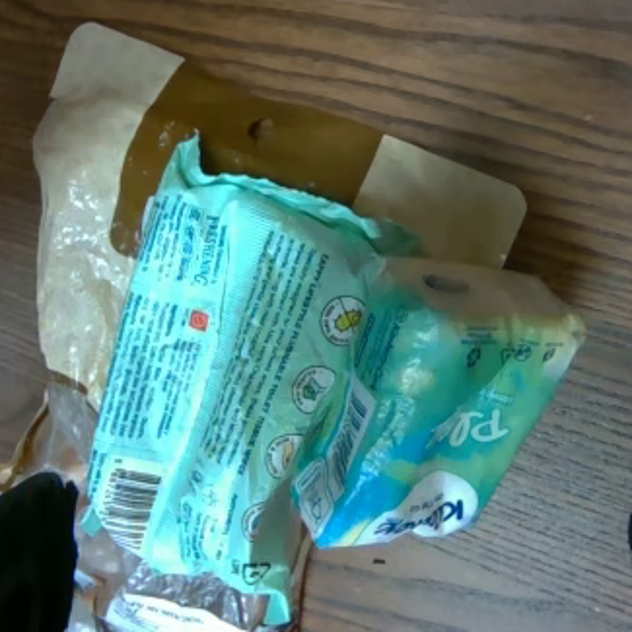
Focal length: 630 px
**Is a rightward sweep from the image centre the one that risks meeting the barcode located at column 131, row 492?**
no

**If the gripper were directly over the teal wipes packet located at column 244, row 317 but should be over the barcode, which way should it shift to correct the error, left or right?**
left

